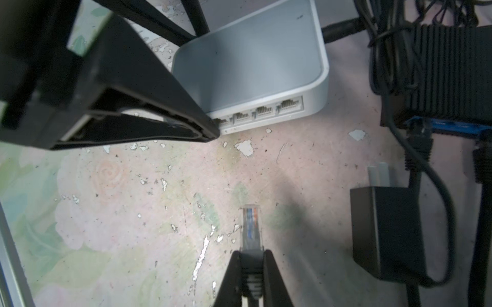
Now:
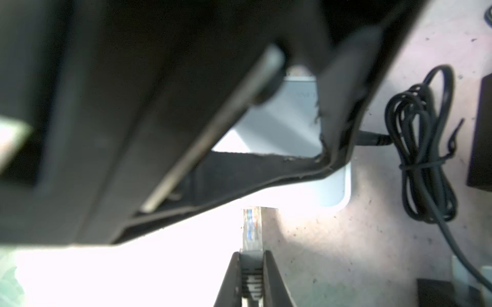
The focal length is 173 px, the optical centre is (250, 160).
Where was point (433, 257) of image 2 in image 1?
[359, 177]
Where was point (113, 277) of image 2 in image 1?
[131, 220]
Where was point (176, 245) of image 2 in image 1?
[177, 191]
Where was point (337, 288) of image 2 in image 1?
[293, 206]
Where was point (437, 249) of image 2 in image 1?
[361, 171]
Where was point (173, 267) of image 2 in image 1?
[176, 207]
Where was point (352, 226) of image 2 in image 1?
[301, 162]
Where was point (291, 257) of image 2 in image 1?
[260, 189]
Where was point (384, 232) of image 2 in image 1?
[323, 164]
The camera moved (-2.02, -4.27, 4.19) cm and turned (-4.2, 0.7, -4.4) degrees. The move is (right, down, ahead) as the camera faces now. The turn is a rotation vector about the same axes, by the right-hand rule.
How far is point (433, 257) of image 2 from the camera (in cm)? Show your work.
Match in image 1: (359, 177)
Lens distortion: small, but non-square pixels can throw off triangulation
Depth ≈ 9.8 cm
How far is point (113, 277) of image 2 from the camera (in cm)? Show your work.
Match in image 1: (131, 220)
Lens distortion: small, but non-square pixels can throw off triangulation
Depth ≈ 11.7 cm
